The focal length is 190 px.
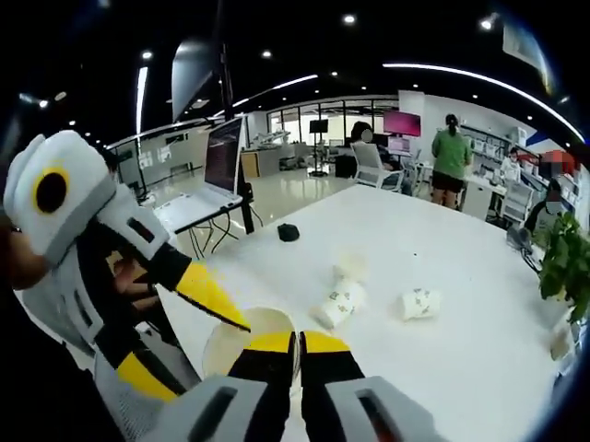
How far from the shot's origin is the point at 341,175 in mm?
4193

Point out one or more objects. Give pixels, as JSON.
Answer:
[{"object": "potted plant", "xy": [564, 263]}]

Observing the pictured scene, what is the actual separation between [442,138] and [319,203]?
6.268 feet

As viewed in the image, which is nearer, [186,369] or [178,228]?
[186,369]

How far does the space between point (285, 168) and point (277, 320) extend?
17.736 feet

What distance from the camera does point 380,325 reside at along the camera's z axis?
12.76 inches

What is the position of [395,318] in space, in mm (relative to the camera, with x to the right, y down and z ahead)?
(201, 163, 333)

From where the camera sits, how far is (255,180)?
472.5 cm

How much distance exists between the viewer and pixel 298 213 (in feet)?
2.655

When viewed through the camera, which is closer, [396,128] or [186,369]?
[186,369]

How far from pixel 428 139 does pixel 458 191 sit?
2.727m

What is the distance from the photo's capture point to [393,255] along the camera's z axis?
0.514 metres

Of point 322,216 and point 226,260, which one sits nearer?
point 226,260

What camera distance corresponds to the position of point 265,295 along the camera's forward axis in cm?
42.2

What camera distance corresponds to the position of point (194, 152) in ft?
15.810

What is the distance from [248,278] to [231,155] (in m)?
0.352

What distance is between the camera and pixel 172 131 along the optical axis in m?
4.294

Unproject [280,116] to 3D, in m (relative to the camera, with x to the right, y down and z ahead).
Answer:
(-0.484, -3.843, 5.262)
